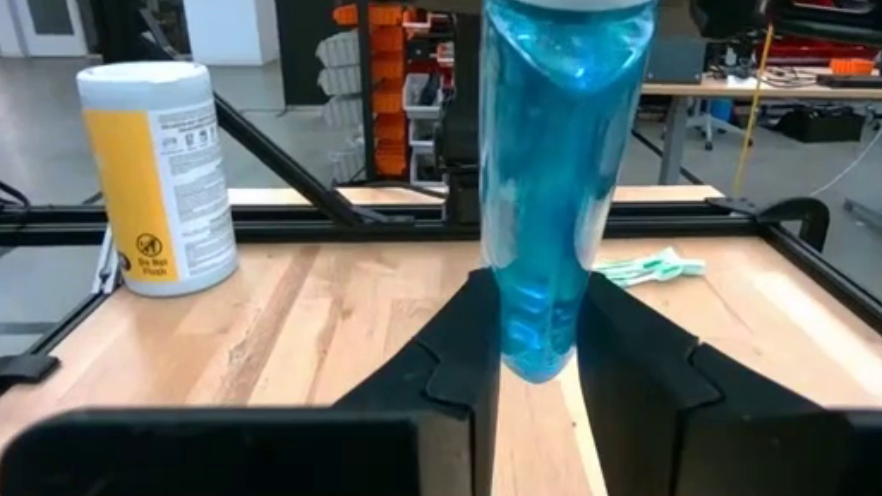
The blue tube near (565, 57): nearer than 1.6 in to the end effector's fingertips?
Nope.
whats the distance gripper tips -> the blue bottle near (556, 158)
Around 39 mm.
